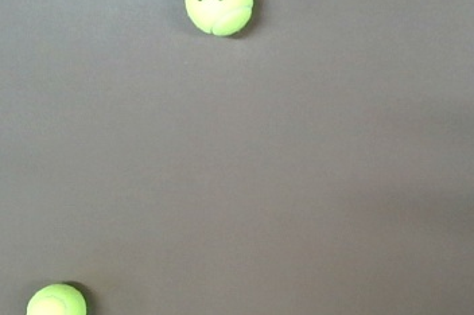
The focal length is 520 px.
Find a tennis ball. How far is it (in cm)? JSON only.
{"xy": [220, 0], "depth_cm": 51.3}
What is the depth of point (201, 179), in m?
0.619
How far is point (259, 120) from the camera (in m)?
0.599
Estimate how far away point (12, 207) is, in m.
0.639
